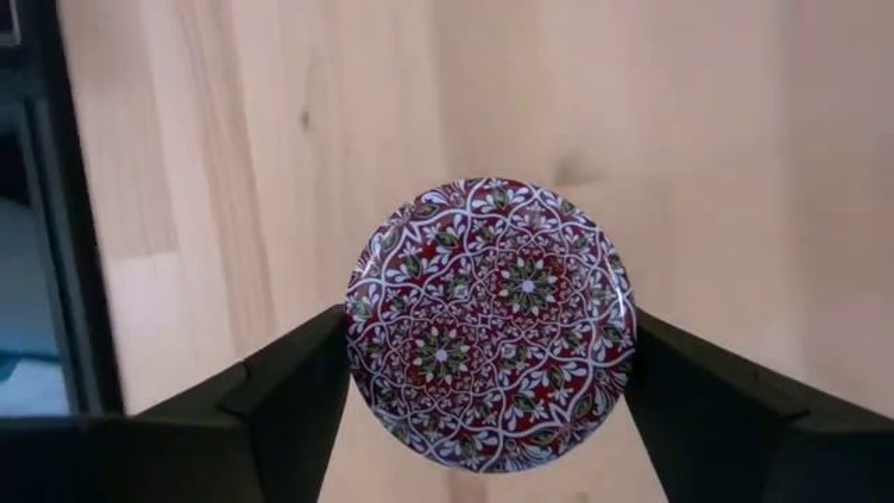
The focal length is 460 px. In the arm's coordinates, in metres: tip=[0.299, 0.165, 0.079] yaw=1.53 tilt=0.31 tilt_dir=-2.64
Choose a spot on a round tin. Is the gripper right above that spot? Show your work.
Round tin: at (489, 322)
Going straight down, the gripper lands at: (489, 325)
Gap right in the image ≈ 0.002 m
Gap up in the image ≈ 0.005 m
Image right, in the arm's axes = (cos(yaw), sin(yaw)) = (cos(1.53), sin(1.53)) = (0.041, 0.999)
Image up, in the arm's axes = (-sin(yaw), cos(yaw)) = (-0.999, 0.041)
Move = gap right × image right + gap up × image up = 0.002 × (0.041, 0.999) + 0.005 × (-0.999, 0.041) = (-0.005, 0.002) m
Target = tip + move = (0.299, 0.165) + (-0.005, 0.002) = (0.294, 0.167) m
Length of the move = √((-0.005)² + 0.002²) = 0.005 m
Lined up (within 0.02 m)? 0.005 < 0.02, so yes
